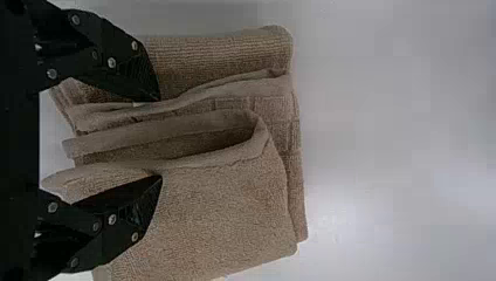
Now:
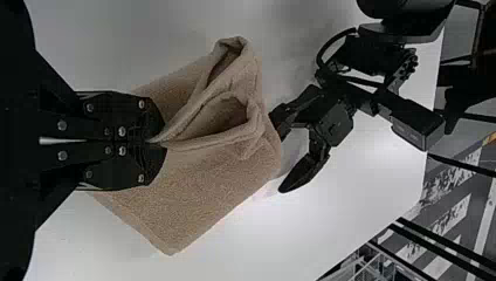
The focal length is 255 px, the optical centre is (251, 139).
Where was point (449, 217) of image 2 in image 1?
out of view
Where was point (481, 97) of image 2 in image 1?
out of view
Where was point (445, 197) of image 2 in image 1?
out of view
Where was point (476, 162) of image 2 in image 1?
out of view
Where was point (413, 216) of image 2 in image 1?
out of view
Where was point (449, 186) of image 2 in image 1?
out of view
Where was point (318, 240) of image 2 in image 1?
out of view
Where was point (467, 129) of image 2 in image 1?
out of view
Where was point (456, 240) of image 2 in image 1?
out of view
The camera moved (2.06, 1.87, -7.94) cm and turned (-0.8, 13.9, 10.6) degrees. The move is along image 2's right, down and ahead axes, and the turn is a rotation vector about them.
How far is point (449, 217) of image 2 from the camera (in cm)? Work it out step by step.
Match in image 1: out of view, so can't triangulate
Depth ≈ 337.8 cm
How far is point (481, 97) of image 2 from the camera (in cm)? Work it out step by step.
Match in image 1: out of view, so can't triangulate
Depth ≈ 160.8 cm
